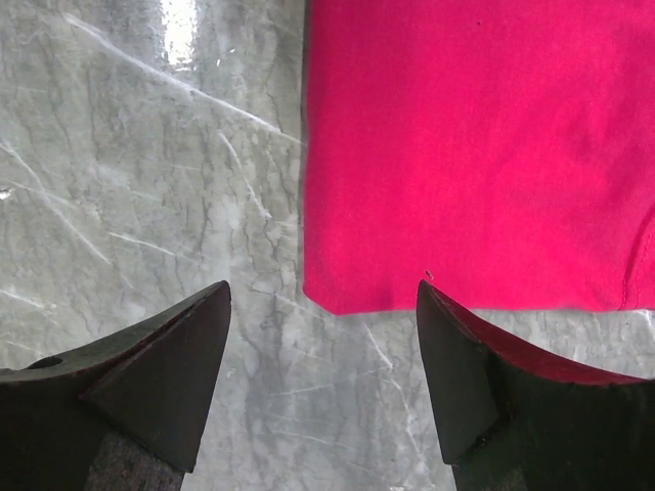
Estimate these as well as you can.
From where this photo was taken, how far away is the point at <579, 120> (mm)? Return JSON.
=> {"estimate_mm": 188}
What's the camera depth reading for the point at <124, 215> (mm)? Return JSON.
=> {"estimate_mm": 189}
Estimate depth: the point at <236, 405>. (Unit: mm) Return JSON.
=> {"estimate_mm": 218}
Is the point at <367, 51> nearer than 100 mm to the camera or not? Return JSON.
=> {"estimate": false}
